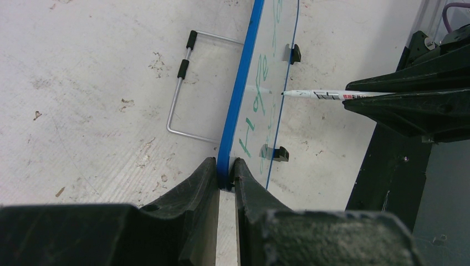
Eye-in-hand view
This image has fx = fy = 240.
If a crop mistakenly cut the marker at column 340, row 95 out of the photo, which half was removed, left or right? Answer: right
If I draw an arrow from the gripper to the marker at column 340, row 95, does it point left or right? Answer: right
